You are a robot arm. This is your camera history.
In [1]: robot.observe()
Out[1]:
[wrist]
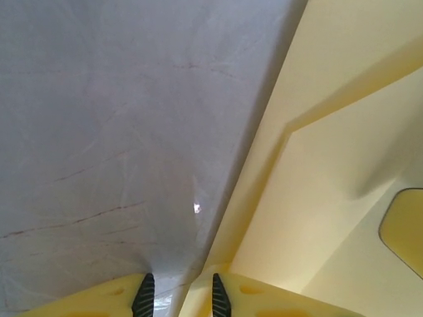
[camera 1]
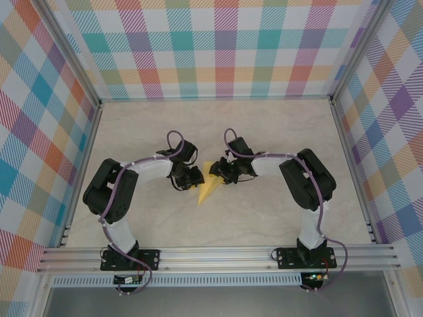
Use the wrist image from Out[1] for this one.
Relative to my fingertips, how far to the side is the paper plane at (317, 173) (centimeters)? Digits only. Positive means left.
-4.0
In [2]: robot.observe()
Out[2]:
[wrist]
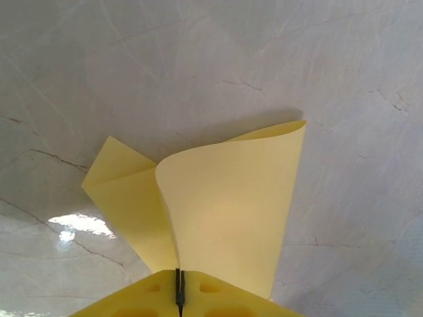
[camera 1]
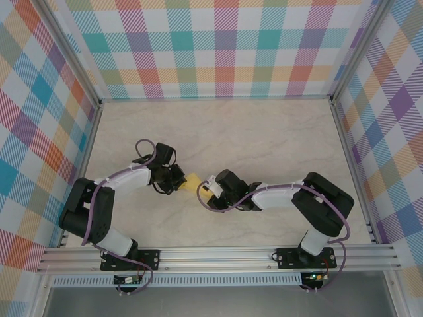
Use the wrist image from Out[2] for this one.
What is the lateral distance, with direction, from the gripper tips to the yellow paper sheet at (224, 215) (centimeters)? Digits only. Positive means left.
-1.8
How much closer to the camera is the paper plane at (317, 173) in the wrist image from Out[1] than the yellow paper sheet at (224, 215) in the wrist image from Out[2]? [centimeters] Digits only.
3.3
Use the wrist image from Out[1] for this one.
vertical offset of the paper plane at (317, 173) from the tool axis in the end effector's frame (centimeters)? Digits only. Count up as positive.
2.9
